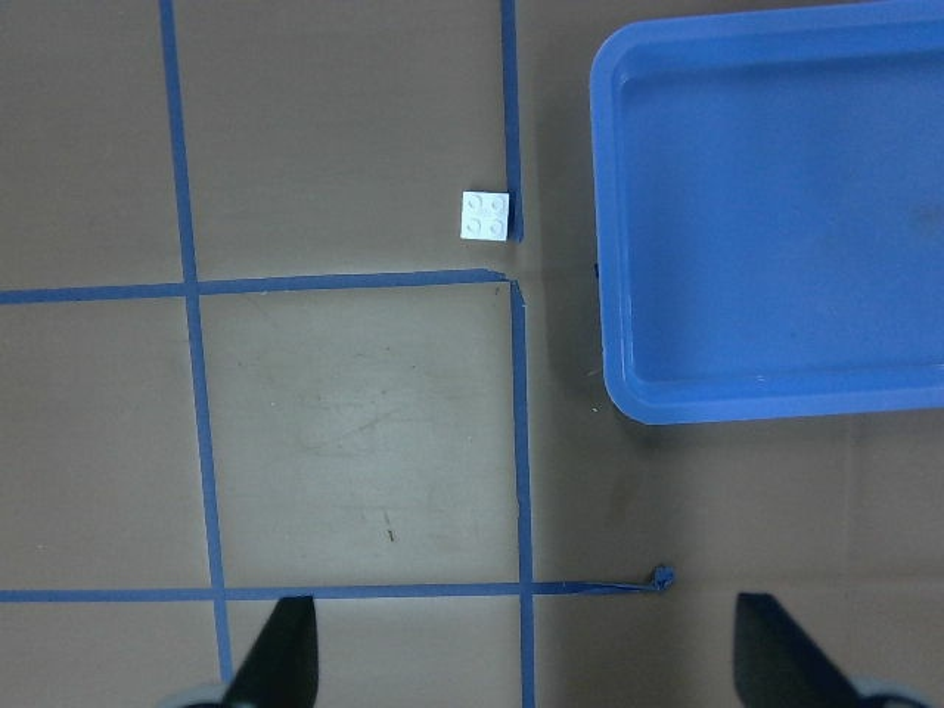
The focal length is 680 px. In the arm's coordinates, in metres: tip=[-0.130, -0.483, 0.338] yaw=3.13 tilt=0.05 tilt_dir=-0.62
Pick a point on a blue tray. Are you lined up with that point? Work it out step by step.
Blue tray: pixel (769, 143)
Going straight down, the gripper lands at: (514, 393)
Error right in the picture: about 0.180 m
Error up in the picture: about 0.173 m
Picture right, in the arm's axes = (cos(yaw), sin(yaw)) = (cos(3.13), sin(3.13)) = (-1.000, 0.012)
Picture up, in the arm's axes = (-sin(yaw), cos(yaw)) = (-0.012, -1.000)
Move = error right * picture right + error up * picture up = 0.180 * (-1.000, 0.012) + 0.173 * (-0.012, -1.000) = (-0.182, -0.171) m
Goal = tip + move = (-0.130, -0.483) + (-0.182, -0.171) = (-0.312, -0.654) m
Length of the move = sqrt((-0.182)^2 + (-0.171)^2) = 0.250 m
Lined up (within 0.02 m)? 0.250 >= 0.02, so no
